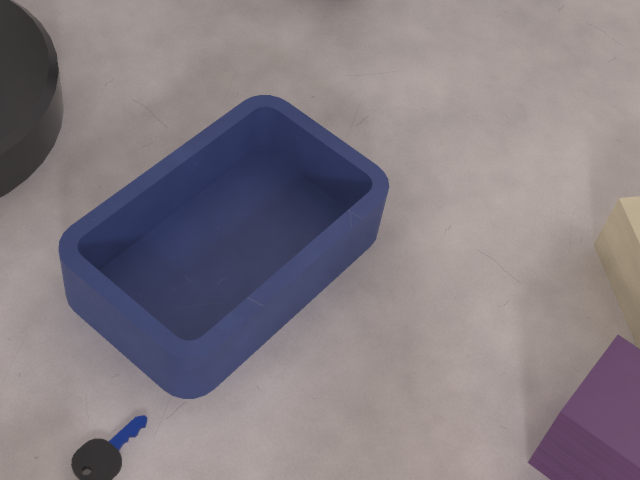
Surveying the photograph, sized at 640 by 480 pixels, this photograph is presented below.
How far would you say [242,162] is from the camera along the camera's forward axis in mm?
511

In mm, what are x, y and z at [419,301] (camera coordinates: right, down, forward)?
(46, 29, 476)

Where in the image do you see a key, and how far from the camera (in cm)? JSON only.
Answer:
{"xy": [105, 453], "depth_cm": 41.0}

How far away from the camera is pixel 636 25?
2.012ft

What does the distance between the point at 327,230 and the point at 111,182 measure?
0.12m

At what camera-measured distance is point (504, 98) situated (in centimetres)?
56.3

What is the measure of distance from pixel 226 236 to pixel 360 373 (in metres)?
0.09

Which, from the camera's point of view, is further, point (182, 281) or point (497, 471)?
point (182, 281)

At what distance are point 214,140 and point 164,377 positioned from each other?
11.7 centimetres

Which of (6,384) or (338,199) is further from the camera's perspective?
(338,199)

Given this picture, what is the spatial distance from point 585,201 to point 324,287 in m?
0.15

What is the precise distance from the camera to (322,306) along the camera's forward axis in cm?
46.8

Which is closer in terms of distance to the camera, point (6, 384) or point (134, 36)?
point (6, 384)

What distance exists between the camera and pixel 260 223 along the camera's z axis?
19.25 inches

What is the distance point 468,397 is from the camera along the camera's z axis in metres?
0.45

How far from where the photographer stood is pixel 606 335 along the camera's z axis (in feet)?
1.56

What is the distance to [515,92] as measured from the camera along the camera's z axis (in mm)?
567

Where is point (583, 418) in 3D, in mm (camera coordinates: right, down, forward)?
(102, 69, 394)
